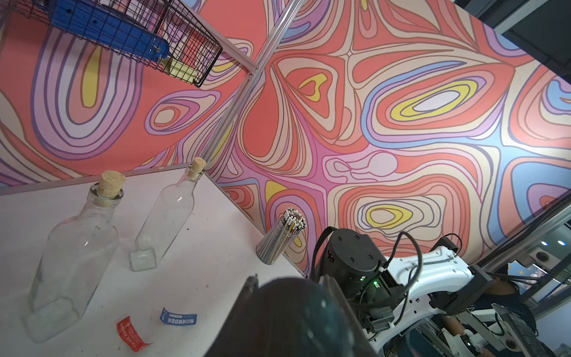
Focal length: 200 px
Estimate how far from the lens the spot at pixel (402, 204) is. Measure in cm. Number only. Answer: 69.8
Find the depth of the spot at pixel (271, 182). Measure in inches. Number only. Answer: 33.2
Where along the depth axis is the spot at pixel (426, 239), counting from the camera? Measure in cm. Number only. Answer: 68.9
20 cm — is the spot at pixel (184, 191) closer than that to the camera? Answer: No.
